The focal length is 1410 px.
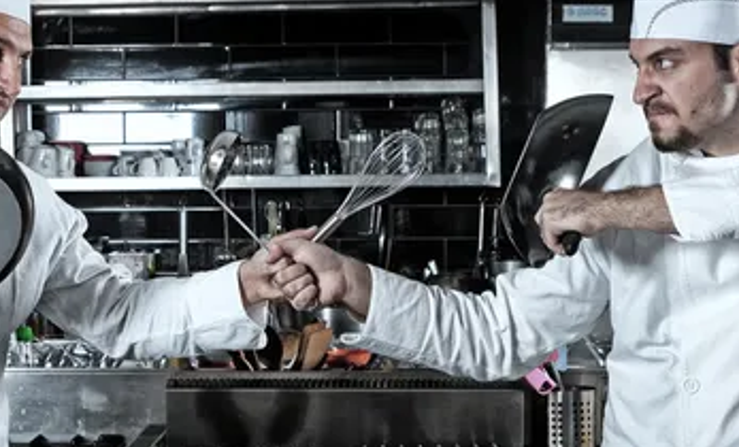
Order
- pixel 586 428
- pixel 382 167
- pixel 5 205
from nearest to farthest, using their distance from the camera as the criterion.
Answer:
pixel 5 205 < pixel 586 428 < pixel 382 167

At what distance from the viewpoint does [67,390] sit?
3.40 metres

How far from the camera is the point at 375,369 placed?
346 centimetres

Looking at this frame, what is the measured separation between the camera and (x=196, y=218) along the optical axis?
4.86 metres

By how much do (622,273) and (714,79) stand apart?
0.33 metres

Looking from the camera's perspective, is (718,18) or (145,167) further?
(145,167)

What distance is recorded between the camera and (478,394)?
3.23 metres

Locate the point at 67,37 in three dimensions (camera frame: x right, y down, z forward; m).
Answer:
(-1.03, -0.63, 4.76)

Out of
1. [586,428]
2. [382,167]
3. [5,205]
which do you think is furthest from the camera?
[382,167]

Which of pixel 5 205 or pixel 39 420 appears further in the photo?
pixel 39 420

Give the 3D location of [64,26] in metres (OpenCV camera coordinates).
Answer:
(-1.04, -0.67, 4.75)

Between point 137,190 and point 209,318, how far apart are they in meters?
2.40

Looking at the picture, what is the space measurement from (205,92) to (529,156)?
2063 millimetres

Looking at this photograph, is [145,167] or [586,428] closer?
[586,428]

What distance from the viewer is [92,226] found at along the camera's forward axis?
4.82 m

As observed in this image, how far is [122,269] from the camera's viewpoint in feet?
8.14

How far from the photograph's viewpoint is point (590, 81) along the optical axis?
435 centimetres

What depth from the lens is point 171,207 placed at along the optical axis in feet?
15.8

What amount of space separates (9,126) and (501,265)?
171 centimetres

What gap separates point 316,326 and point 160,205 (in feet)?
5.07

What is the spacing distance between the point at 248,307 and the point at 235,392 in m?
0.96

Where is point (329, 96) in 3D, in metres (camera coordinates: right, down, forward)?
(-0.13, -0.42, 4.66)

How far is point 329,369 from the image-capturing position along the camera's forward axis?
11.4ft
